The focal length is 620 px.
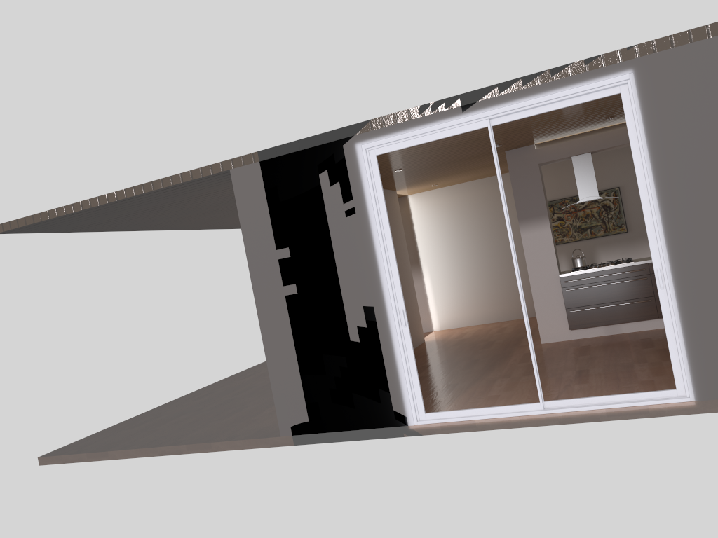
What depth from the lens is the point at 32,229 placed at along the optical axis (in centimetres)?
756

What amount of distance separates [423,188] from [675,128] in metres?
6.69

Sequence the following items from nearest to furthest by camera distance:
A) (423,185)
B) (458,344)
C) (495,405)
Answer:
(495,405), (458,344), (423,185)

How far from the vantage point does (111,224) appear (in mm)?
8417

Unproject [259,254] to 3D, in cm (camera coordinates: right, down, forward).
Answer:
(-97, -14, 611)

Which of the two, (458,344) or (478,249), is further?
(478,249)

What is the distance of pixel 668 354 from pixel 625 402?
6.05ft

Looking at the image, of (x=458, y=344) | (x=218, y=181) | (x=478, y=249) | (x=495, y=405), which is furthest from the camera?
(x=478, y=249)

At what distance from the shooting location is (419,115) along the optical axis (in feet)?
17.8

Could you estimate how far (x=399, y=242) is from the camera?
416 inches

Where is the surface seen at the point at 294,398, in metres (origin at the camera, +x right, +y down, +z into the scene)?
(-0.64, 1.27, 6.09)

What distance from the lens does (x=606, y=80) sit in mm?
4889

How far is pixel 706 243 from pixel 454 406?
8.74 ft

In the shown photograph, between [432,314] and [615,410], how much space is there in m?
7.12

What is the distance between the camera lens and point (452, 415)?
18.2 ft

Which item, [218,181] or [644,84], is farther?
[218,181]

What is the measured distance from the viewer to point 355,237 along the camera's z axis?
18.8ft

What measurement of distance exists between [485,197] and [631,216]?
2.53 metres

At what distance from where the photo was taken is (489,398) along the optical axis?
6.11m

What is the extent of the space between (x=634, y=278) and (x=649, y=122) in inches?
145

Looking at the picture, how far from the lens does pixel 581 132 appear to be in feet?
26.8

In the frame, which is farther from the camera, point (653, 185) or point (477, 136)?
point (477, 136)

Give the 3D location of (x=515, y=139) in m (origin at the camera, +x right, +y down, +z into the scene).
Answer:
(1.94, -1.61, 7.72)
